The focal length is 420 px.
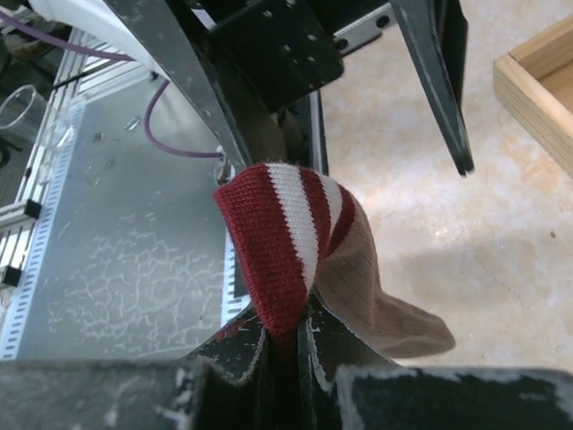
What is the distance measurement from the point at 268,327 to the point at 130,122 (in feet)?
2.310

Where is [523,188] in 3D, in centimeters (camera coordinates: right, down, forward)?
(22.5, -2.5, 38.7)

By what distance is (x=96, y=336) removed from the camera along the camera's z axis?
1.768 ft

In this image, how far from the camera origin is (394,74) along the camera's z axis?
520mm

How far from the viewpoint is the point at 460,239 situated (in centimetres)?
39.3

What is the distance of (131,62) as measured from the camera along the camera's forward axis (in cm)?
81.6

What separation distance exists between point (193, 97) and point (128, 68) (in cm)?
75.0

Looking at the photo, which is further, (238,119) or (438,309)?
(438,309)

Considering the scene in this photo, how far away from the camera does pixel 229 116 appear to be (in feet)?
0.498

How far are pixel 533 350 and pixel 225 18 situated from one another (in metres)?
0.333

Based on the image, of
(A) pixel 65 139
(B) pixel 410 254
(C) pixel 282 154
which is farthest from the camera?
(A) pixel 65 139

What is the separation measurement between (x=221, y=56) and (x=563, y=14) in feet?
1.520

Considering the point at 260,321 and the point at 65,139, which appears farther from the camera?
the point at 65,139

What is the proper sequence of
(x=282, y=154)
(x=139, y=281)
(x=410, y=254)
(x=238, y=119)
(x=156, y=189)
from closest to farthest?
(x=238, y=119)
(x=282, y=154)
(x=410, y=254)
(x=139, y=281)
(x=156, y=189)

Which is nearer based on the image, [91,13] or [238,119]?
[238,119]

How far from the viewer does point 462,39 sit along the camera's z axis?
16.1cm

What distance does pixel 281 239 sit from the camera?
0.103 m

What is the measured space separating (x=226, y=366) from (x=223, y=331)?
0.068 ft

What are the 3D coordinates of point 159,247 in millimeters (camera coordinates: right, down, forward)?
(-166, 44, 557)

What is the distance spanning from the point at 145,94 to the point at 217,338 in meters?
0.735

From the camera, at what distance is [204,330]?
18.50 inches

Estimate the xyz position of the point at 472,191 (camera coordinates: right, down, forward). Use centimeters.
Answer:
(18.5, -2.3, 40.8)

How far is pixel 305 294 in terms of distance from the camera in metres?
0.100
